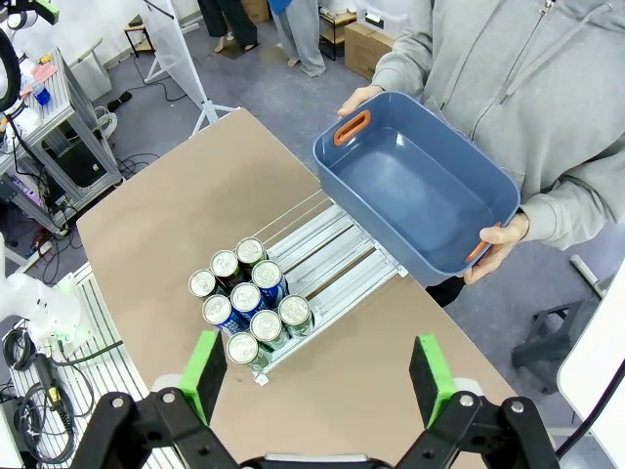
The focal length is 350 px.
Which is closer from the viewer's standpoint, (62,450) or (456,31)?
(456,31)

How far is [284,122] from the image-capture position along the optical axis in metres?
2.09

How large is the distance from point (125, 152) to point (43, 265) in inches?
36.31

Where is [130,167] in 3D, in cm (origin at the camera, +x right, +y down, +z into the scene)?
(-116.5, -48.0, 202.0)

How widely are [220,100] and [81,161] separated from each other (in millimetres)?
1020

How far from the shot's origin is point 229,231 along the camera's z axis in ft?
2.61

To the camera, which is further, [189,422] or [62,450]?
[62,450]

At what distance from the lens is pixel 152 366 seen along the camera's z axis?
2.199 feet

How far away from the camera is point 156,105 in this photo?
2.26m

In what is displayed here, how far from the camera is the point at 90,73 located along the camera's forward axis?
2.19m

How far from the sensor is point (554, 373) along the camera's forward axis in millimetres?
1342

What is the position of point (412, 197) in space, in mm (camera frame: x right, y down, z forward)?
(169, -74, 569)

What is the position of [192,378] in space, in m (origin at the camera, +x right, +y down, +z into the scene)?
(-0.040, 0.046, 0.108)

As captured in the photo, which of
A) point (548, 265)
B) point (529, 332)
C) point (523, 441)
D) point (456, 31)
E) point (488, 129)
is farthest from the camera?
point (548, 265)

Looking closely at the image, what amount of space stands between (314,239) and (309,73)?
188.0 centimetres

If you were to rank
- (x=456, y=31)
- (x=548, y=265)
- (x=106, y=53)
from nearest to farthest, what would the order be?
(x=456, y=31) → (x=548, y=265) → (x=106, y=53)

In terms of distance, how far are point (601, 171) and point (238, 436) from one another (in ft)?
2.64

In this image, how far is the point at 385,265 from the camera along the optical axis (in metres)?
0.73

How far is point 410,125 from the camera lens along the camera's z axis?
56.8 centimetres

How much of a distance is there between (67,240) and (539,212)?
2.29 metres

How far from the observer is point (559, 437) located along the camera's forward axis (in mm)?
1249

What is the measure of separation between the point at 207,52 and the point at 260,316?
2.71 meters

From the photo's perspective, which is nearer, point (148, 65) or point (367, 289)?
point (367, 289)
